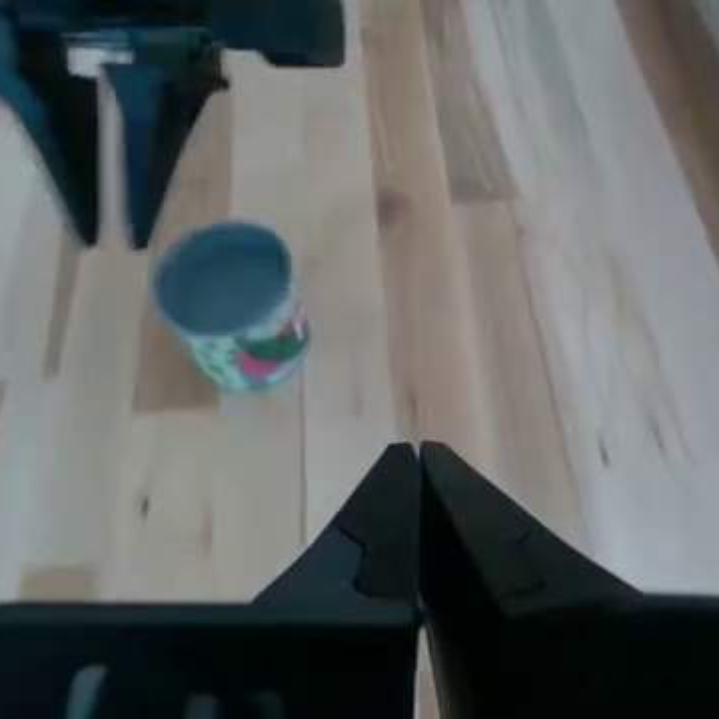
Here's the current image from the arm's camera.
Find the true width of the green-dotted can. -> 2.2 in
Let me know the length of the green-dotted can. -> 3.2 in
